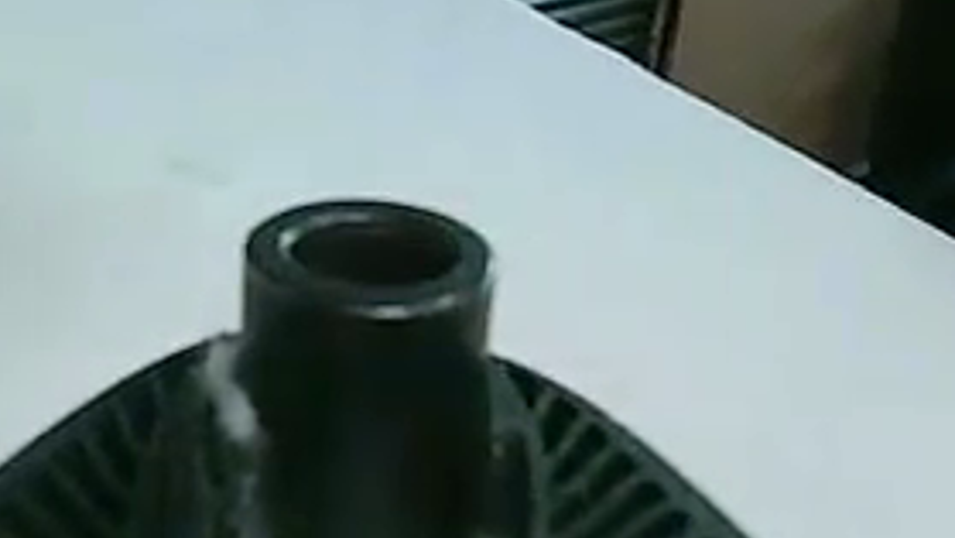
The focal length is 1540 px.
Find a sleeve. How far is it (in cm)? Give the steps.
Location: (364, 447)
Opposite edges: (213, 471), (489, 442)
Size in pixels = sqrt((489 - 213)^2 + (471 - 442)^2) = 278 px
Actual size: about 2.1 cm
Depth = focal length * actual size / size in pixels = 1540 * 2.1 / 278 = 11.6 cm
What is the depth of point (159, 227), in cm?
40.1
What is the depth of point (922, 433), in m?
0.39
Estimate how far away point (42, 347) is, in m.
0.35
